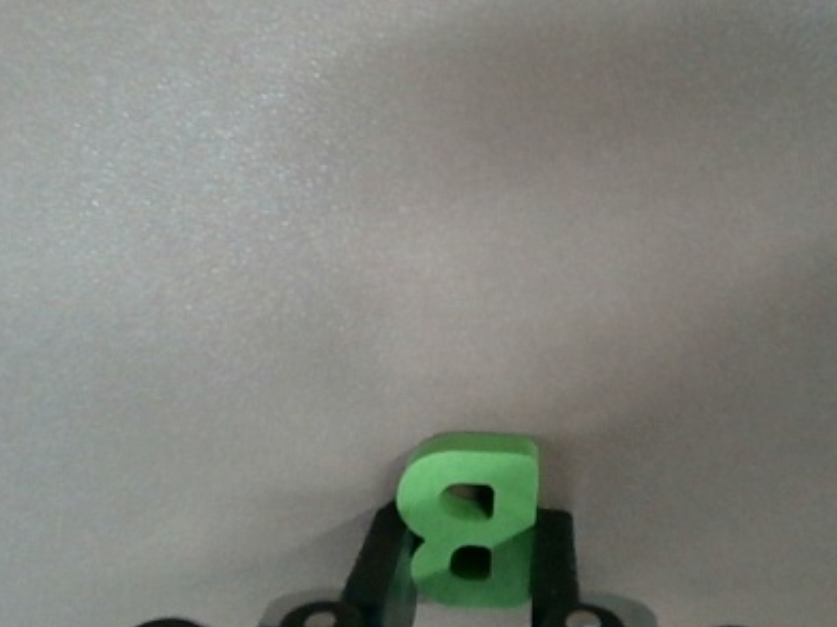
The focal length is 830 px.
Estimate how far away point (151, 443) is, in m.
0.157
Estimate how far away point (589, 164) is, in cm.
14.4
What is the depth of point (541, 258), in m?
0.148
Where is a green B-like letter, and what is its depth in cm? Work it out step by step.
Pixel: (466, 490)
Opposite edges: (467, 432), (467, 606)
Size in pixels = 606 - 432 = 174 px
Real size ≈ 3.3 cm
Depth = focal length * real size / size in pixels = 830 * 3.3 / 174 = 15.7 cm
